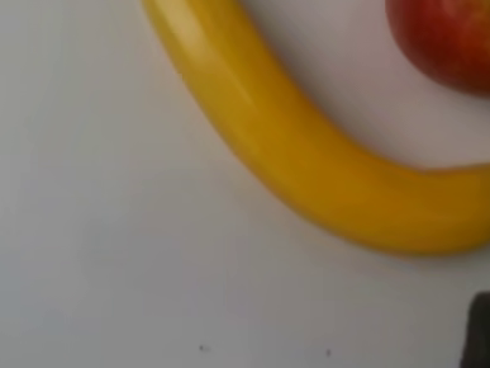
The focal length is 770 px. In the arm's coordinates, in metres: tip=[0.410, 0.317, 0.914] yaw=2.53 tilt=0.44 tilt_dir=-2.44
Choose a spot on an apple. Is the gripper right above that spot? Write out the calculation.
Apple: at (488, 0)
Going straight down, the gripper lands at: (142, 222)
Gap right in the image ≈ 0.113 m
Gap up in the image ≈ 0.078 m
Image right, in the arm's axes = (cos(yaw), sin(yaw)) = (cos(2.53), sin(2.53)) = (-0.819, 0.574)
Image up, in the arm's axes = (-sin(yaw), cos(yaw)) = (-0.574, -0.819)
Move = gap right × image right + gap up × image up = 0.113 × (-0.819, 0.574) + 0.078 × (-0.574, -0.819) = (-0.137, 0.001) m
New position = tip + move = (0.410, 0.317) + (-0.137, 0.001) = (0.273, 0.318) m
Distance to move = √((-0.137)² + 0.001²) = 0.137 m
Lined up (within 0.02 m)? 0.137 ≥ 0.02, so no
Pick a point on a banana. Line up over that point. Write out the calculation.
Banana: at (391, 207)
Going straight down, the gripper lands at: (142, 222)
Gap right in the image ≈ 0.089 m
Gap up in the image ≈ 0.007 m
Image right, in the arm's axes = (cos(yaw), sin(yaw)) = (cos(2.53), sin(2.53)) = (-0.819, 0.574)
Image up, in the arm's axes = (-sin(yaw), cos(yaw)) = (-0.574, -0.819)
Move = gap right × image right + gap up × image up = 0.089 × (-0.819, 0.574) + 0.007 × (-0.574, -0.819) = (-0.077, 0.045) m
New position = tip + move = (0.410, 0.317) + (-0.077, 0.045) = (0.333, 0.362) m
Distance to move = √((-0.077)² + 0.045²) = 0.089 m
Lined up already (within 0.02 m)? 0.089 ≥ 0.02, so no
